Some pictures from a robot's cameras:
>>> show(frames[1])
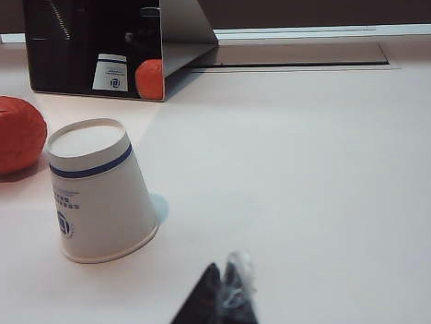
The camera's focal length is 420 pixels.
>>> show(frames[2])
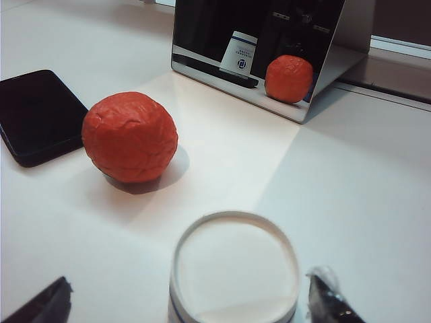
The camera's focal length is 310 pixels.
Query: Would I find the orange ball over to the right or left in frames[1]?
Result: left
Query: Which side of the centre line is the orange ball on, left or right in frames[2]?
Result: left
